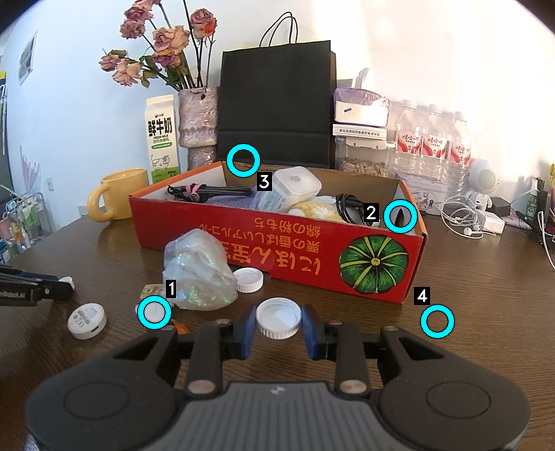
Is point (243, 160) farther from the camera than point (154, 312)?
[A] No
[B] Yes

[B] Yes

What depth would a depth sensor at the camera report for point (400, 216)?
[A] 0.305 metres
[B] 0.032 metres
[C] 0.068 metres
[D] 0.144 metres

[A] 0.305 metres

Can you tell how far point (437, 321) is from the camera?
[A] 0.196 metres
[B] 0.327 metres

[A] 0.196 metres

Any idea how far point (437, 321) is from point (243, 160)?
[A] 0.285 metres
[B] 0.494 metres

[B] 0.494 metres

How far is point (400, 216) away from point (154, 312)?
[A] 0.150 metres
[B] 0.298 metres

[B] 0.298 metres

